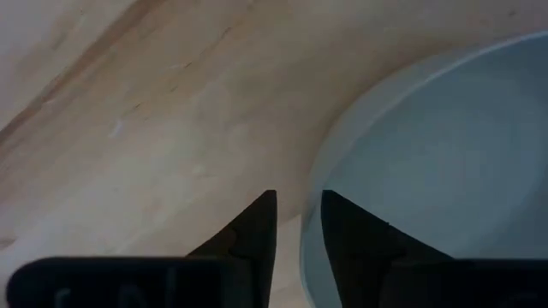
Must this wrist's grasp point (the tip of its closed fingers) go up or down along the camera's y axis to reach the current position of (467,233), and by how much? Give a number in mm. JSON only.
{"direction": "down", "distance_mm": 30}

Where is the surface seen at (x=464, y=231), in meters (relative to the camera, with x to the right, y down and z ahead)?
(0.120, 0.048, 0.174)

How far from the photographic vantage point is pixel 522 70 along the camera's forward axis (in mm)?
136

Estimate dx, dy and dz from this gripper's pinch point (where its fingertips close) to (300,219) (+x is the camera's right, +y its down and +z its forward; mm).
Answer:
(5, 21, 66)

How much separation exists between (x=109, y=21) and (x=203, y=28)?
42 millimetres

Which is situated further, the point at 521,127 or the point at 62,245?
the point at 62,245

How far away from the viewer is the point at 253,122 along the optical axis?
0.15 meters

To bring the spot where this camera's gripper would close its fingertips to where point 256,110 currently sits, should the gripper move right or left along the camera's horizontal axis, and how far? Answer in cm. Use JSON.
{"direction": "left", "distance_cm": 2.0}

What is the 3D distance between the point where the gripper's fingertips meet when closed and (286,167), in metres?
0.05

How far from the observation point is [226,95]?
0.461ft

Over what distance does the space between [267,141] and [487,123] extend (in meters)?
0.12

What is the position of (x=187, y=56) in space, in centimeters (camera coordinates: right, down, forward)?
(-4.2, -4.8, 13.2)

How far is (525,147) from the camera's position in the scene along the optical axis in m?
0.15

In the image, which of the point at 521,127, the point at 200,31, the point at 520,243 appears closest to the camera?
the point at 200,31

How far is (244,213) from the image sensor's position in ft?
0.27

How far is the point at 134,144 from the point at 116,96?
0.03 m

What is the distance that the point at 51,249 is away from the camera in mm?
180

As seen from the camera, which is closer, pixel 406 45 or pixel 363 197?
pixel 406 45

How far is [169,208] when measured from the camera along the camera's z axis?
16.9cm

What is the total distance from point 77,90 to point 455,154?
0.20 metres

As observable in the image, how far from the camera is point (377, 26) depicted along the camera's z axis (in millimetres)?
129

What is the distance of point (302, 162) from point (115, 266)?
12.9 cm

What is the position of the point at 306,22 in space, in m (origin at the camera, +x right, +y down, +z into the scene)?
(0.014, -0.062, 0.127)

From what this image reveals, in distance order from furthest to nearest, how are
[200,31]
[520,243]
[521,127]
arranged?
1. [520,243]
2. [521,127]
3. [200,31]

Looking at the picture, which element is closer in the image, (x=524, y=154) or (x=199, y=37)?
(x=199, y=37)

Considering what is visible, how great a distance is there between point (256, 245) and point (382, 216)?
4.94 inches

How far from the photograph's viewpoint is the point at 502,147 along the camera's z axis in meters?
0.15
